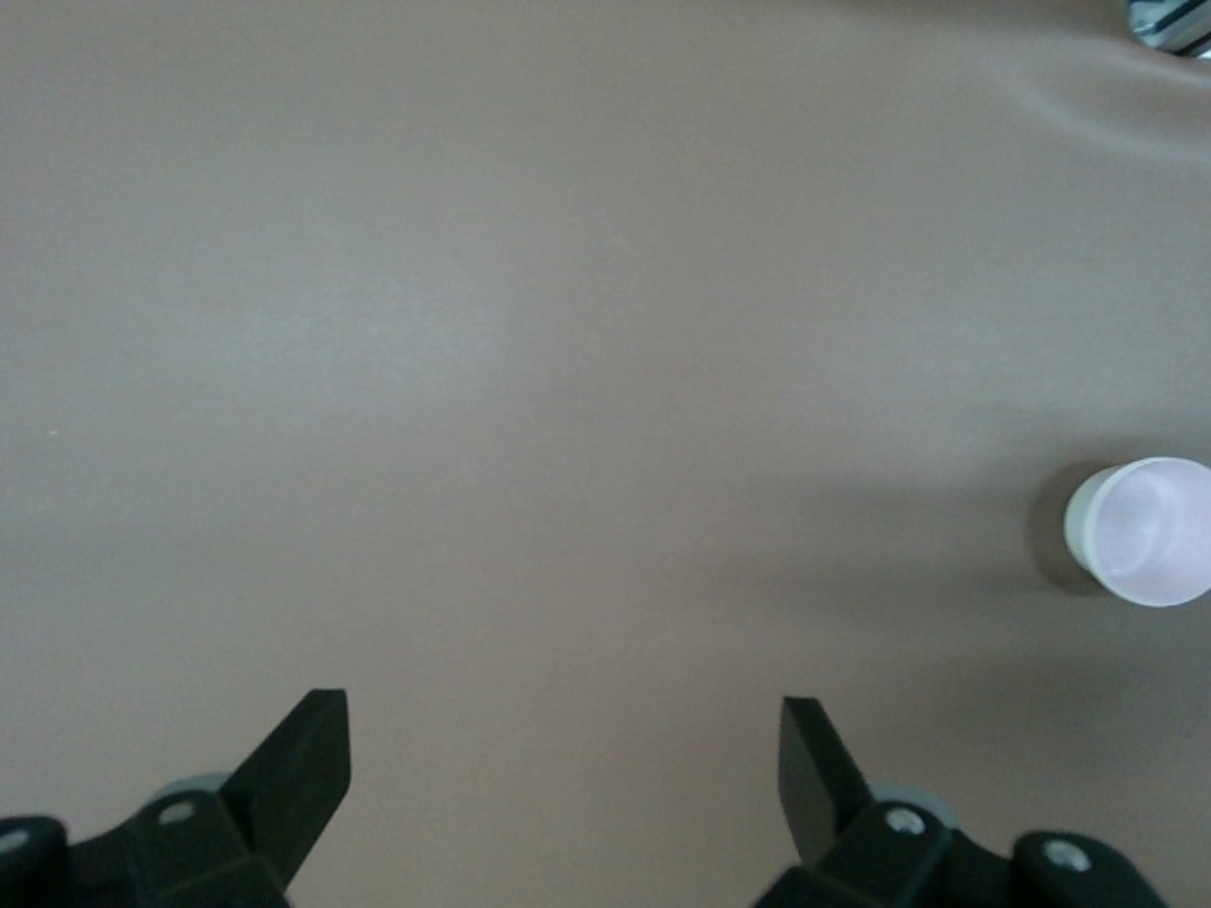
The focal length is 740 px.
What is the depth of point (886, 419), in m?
0.61
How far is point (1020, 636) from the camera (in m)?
0.63
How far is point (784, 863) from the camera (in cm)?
64.2
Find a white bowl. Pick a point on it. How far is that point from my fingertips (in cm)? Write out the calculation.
Where the fingertips would meet: pixel (565, 739), depth ~ 16.4 cm
White bowl: pixel (1138, 521), depth ~ 60.8 cm
Forward = object depth - fingertip depth = 60.8 - 16.4 = 44.4 cm
Right of the fingertips ~ 45.1 cm
Down from the fingertips ~ -1.3 cm
Total distance = sqrt(forward**2 + right**2 + down**2) = sqrt(44.4**2 + 45.1**2 + (-1.3)**2) = 63.3 cm
